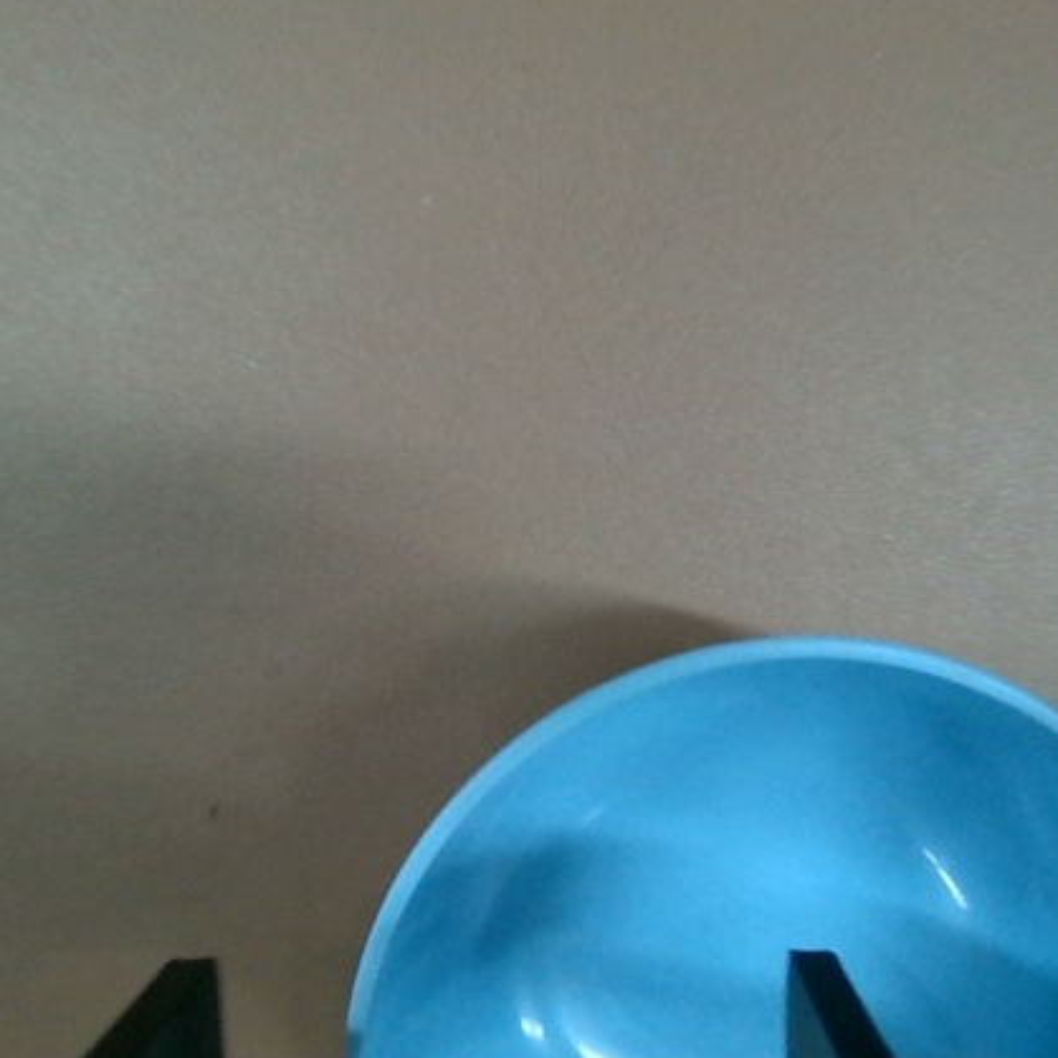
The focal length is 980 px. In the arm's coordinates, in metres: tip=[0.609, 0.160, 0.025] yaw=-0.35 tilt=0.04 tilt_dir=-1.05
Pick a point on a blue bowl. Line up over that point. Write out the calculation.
Blue bowl: pixel (570, 1011)
Where the gripper would land: (512, 921)
Gap right in the image ≈ 0.011 m
Gap up in the image ≈ -0.019 m
Image right, in the arm's axes = (cos(yaw), sin(yaw)) = (cos(-0.35), sin(-0.35)) = (0.939, -0.343)
Image up, in the arm's axes = (-sin(yaw), cos(yaw)) = (0.343, 0.939)
Move = gap right × image right + gap up × image up = 0.011 × (0.939, -0.343) + (-0.019) × (0.343, 0.939) = (0.004, -0.022) m
Goal = tip + move = (0.609, 0.160) + (0.004, -0.022) = (0.613, 0.138) m
Length of the move = √(0.004² + (-0.022)²) = 0.022 m
Lined up before the move (within 0.02 m)? 0.022 ≥ 0.02, so no
